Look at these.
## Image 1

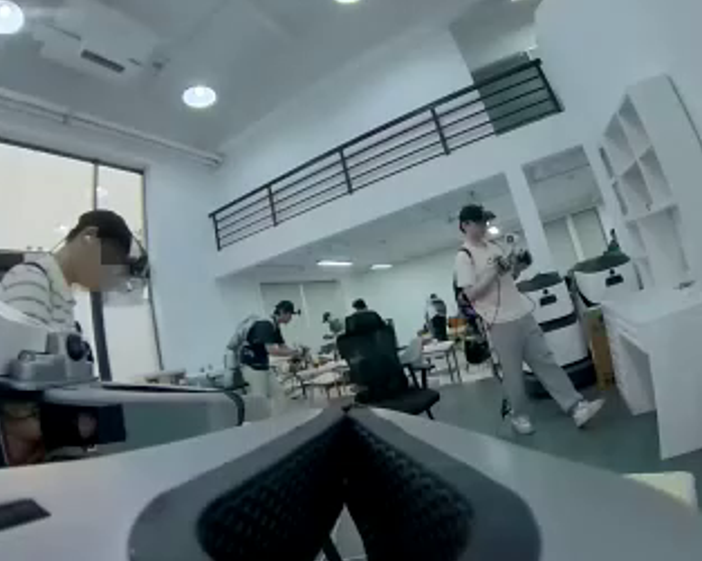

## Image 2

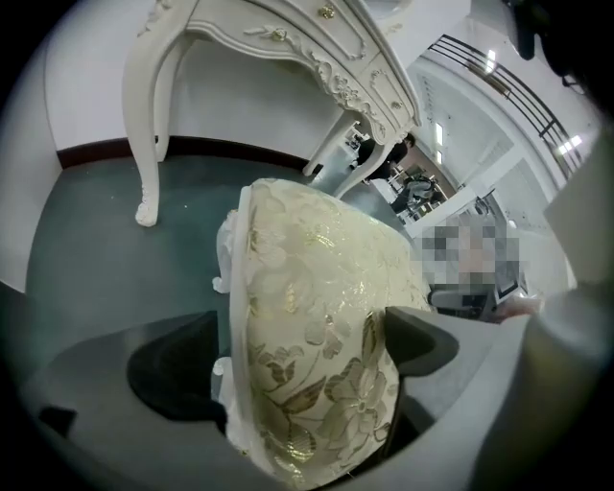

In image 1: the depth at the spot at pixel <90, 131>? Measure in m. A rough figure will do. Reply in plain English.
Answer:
Roughly 4.2 meters.
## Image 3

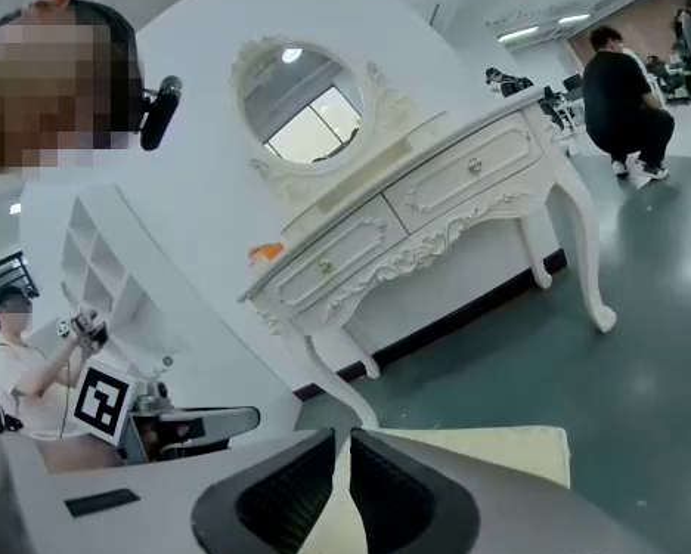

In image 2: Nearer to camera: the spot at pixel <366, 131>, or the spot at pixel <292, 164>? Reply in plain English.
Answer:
The spot at pixel <366, 131>, I think.
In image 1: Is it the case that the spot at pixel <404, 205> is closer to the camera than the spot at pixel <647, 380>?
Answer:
Nope.
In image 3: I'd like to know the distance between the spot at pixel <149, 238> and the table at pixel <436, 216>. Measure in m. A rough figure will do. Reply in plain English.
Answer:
They're about 1.4 meters apart.
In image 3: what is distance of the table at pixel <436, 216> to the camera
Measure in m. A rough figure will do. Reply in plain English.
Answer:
About 0.5 meters from the camera.
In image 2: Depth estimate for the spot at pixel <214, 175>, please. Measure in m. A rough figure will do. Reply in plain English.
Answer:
Roughly 0.6 meters.
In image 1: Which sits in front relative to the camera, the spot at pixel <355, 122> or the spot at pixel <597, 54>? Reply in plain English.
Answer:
The spot at pixel <597, 54> is nearer.
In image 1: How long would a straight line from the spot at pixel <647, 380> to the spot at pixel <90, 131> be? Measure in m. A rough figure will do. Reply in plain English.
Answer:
Around 7.1 meters, point to point.
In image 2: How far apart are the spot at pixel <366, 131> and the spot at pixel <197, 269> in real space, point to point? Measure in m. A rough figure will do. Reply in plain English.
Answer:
Looks like 0.8 meters.
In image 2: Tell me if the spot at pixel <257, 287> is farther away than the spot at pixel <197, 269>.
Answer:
Nope.
